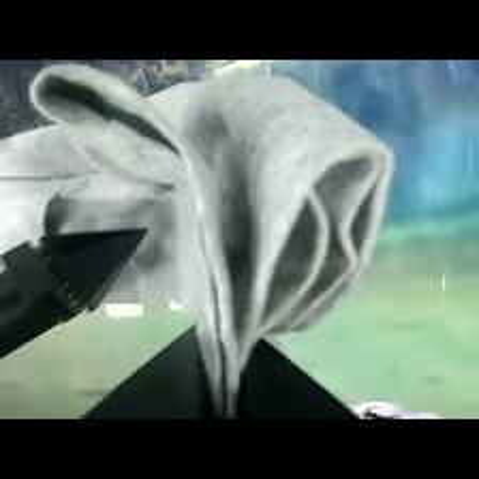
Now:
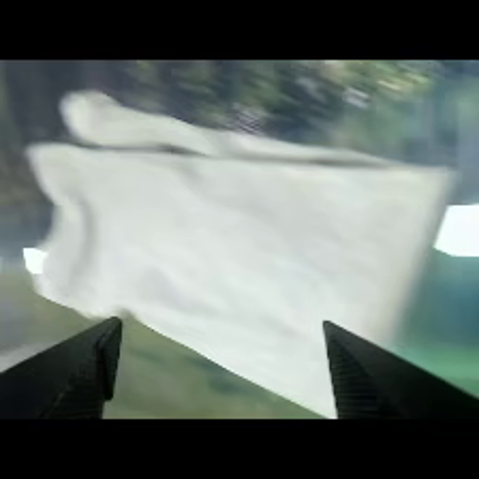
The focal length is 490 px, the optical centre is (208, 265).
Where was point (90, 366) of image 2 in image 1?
on the gripper
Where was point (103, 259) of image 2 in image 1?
out of view
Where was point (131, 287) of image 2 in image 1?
out of view
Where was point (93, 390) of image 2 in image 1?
on the gripper
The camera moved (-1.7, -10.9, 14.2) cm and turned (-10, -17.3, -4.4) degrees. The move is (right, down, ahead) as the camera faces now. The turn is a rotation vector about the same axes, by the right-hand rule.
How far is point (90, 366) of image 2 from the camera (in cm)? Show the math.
In image 1: it moves with the camera, so can't triangulate
Depth ≈ 13.8 cm
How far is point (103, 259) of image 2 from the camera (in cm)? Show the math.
In image 1: out of view, so can't triangulate
Depth ≈ 38.9 cm
